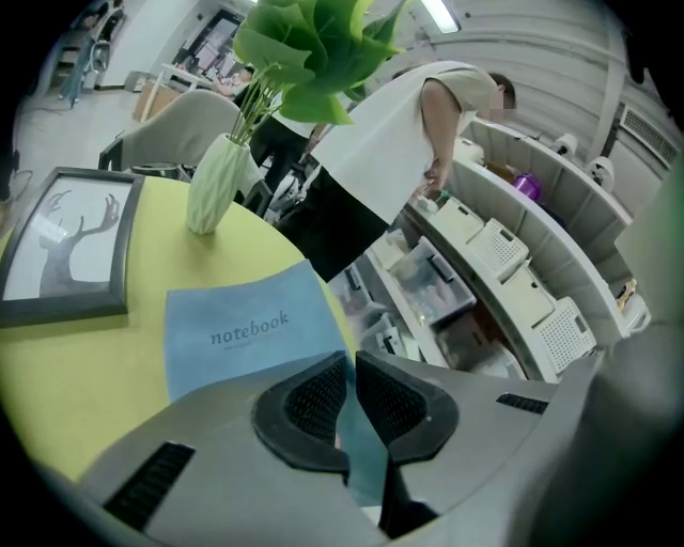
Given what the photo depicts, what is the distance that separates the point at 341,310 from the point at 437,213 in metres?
0.849

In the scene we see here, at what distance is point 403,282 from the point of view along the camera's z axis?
906 millimetres

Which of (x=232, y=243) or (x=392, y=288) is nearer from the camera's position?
(x=232, y=243)

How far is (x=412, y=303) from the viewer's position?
846 millimetres

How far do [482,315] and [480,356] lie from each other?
19.07 inches

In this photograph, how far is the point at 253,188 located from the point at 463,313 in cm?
112.6

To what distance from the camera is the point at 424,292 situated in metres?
0.852

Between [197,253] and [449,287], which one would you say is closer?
[197,253]

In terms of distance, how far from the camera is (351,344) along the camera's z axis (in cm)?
26.4

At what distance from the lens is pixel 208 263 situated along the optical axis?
0.164 metres

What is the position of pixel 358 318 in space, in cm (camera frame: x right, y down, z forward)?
(8.6, 30.5, 100.0)

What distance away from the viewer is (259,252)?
0.242 metres

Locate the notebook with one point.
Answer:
[252, 334]

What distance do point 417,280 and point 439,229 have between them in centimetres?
31.1

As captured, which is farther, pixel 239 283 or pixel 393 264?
pixel 393 264

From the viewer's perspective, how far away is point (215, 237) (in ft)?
0.623

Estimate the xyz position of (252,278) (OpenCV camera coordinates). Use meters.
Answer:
(-0.127, 0.010, 0.204)

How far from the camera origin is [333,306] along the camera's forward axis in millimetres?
302
